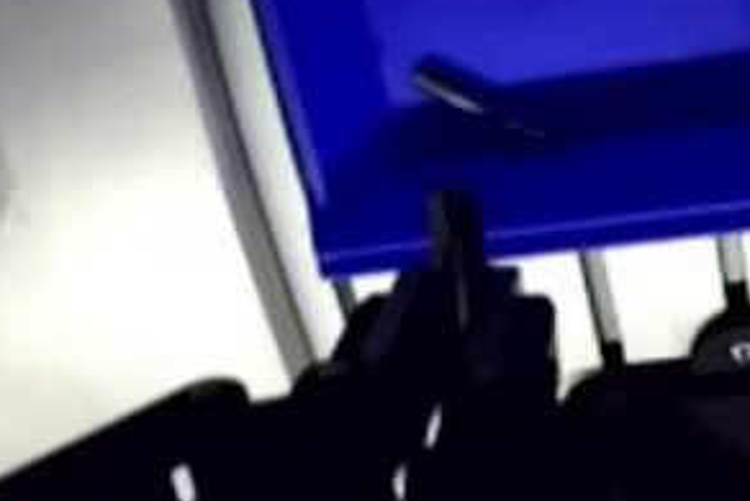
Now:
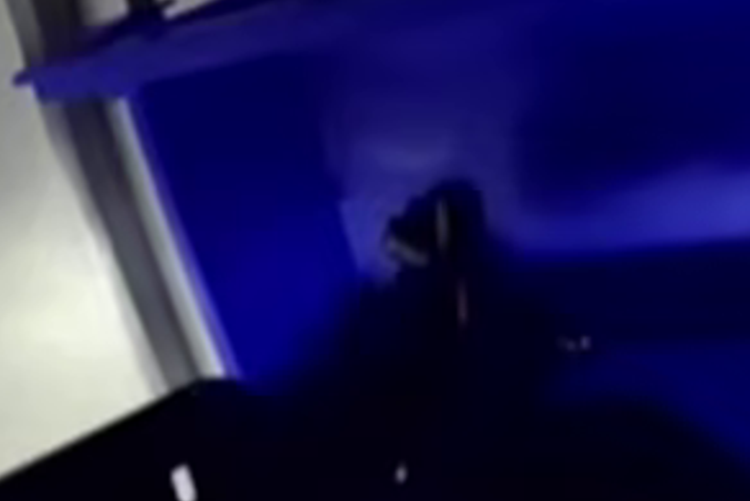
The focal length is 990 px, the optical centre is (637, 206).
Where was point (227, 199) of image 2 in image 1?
[317, 49]
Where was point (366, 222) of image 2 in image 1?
[398, 70]
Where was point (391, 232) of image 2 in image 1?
[418, 71]
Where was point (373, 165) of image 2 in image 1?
[405, 33]
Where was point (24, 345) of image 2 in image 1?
[125, 190]
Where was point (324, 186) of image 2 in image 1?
[372, 47]
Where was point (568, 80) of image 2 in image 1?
out of view
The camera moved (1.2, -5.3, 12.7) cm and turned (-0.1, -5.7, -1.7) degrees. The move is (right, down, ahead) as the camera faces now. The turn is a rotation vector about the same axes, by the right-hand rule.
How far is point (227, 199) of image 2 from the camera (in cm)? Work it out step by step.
Same point in image 1: (317, 49)
Lens distortion: too large to triangulate
Depth by eye ≈ 18.9 cm
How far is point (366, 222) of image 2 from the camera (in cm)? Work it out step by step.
Same point in image 1: (398, 70)
Lens distortion: too large to triangulate
Depth by eye ≈ 21.1 cm
